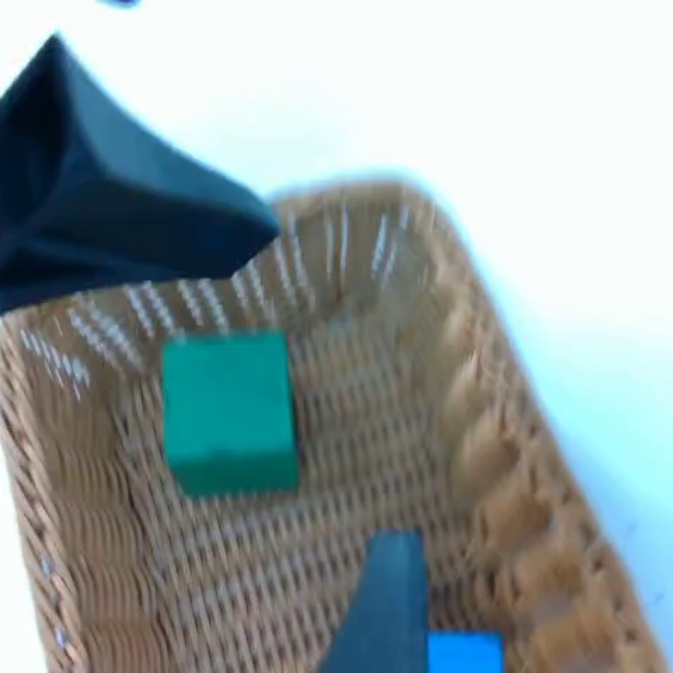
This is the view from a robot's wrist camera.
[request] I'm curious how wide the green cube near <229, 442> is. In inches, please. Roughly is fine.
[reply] 2in.
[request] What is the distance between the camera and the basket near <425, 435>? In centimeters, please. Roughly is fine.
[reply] 38cm.
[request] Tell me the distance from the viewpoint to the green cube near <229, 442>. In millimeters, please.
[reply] 324mm.
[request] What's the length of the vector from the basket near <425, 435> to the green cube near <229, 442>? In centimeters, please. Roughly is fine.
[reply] 10cm.
